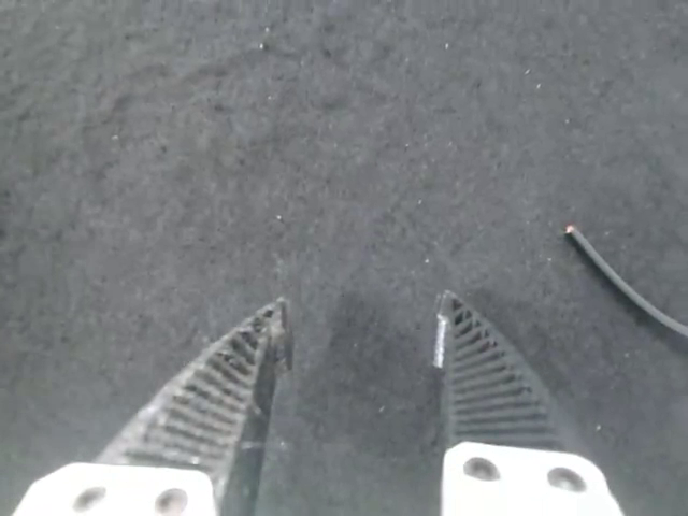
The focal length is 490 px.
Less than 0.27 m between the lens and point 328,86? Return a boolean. true
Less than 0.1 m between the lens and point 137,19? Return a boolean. false
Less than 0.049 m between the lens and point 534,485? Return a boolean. false
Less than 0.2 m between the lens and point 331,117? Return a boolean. true
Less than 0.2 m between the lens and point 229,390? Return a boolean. true
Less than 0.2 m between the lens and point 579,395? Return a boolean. true
